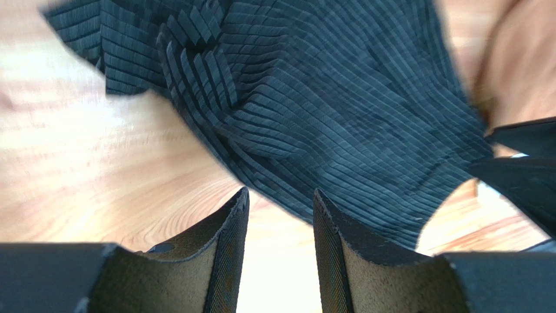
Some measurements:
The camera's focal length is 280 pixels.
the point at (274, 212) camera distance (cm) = 21.1
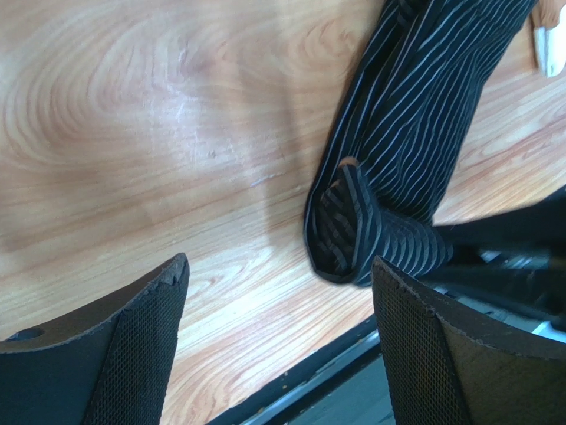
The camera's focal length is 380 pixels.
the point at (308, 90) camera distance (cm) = 17.7
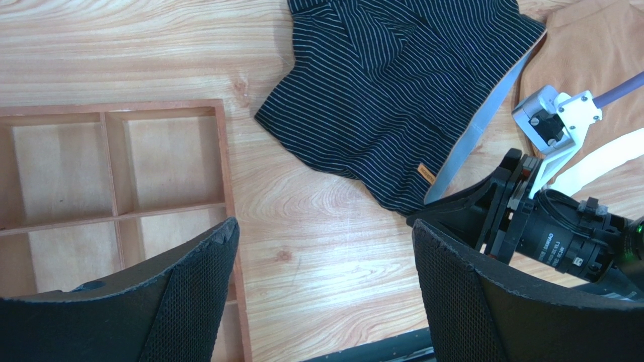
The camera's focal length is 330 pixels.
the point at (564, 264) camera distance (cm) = 25.0
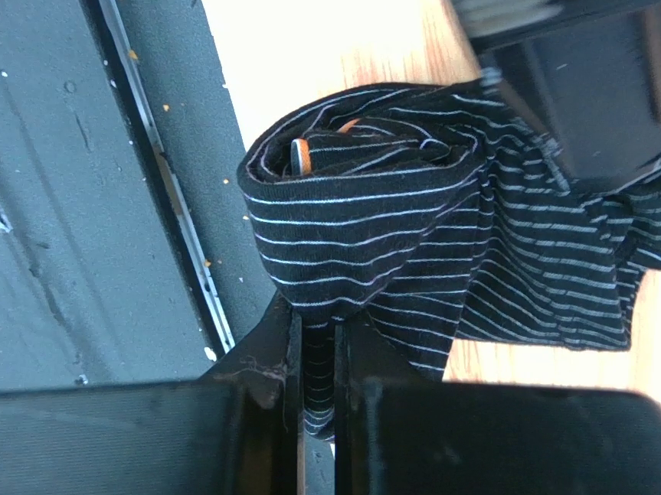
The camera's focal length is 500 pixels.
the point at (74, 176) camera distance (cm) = 18.2
